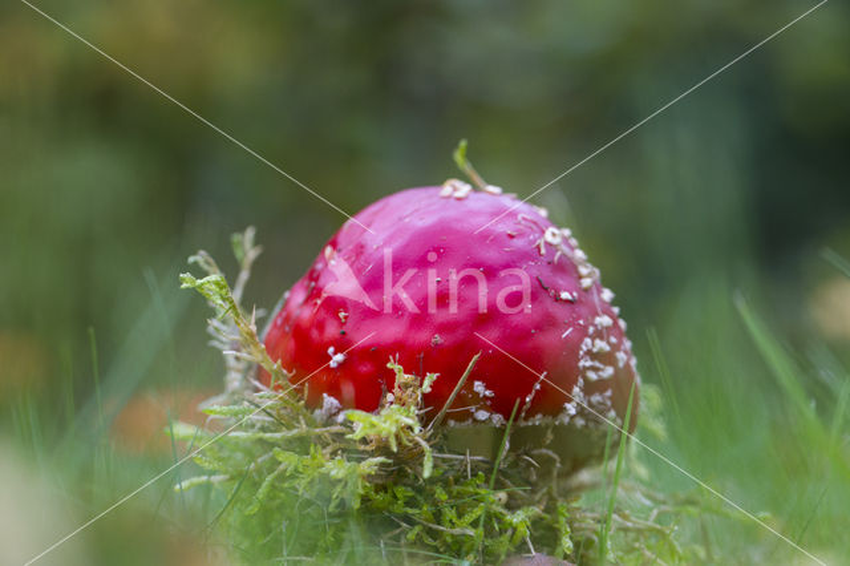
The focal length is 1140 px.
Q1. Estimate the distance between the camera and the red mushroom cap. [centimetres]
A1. approximately 20.5 centimetres

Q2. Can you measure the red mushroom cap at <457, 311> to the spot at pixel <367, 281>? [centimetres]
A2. approximately 1.8 centimetres

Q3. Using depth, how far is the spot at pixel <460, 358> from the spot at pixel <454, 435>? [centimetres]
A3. approximately 1.5 centimetres

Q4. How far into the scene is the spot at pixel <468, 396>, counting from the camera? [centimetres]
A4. approximately 20.2 centimetres

